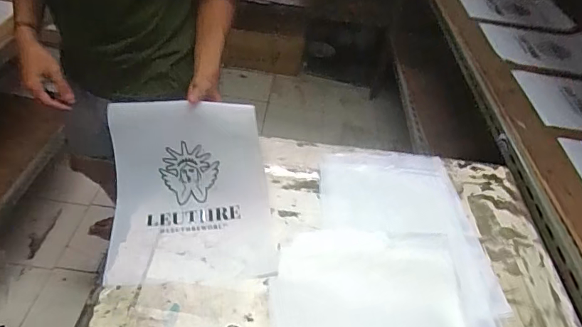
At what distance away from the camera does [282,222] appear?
2.426 feet

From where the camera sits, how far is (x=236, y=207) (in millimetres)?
733

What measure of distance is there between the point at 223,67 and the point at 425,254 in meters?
1.879

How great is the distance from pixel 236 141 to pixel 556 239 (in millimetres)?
569

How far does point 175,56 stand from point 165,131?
0.647 feet

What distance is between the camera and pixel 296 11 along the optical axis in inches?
89.08

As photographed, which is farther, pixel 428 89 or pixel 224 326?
pixel 428 89

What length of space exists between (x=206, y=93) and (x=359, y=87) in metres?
1.770

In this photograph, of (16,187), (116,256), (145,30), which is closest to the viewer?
(116,256)

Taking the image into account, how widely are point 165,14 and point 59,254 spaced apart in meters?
1.067

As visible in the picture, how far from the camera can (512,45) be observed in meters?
1.274

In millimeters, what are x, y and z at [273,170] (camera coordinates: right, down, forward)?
(-32, 13, 827)

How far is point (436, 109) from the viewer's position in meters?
1.724

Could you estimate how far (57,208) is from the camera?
5.416 feet

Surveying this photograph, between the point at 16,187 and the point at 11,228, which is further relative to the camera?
the point at 11,228

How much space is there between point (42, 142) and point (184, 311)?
3.451ft

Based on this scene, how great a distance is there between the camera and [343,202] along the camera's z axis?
2.613ft

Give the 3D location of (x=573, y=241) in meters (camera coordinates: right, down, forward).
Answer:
(0.478, 0.132, 0.754)

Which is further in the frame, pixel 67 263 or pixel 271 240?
pixel 67 263

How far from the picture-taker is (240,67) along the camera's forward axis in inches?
93.68

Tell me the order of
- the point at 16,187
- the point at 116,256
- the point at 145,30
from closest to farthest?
1. the point at 116,256
2. the point at 145,30
3. the point at 16,187

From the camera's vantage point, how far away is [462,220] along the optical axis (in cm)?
78.4

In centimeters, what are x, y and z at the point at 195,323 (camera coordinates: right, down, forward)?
(-12.8, 21.3, 59.5)
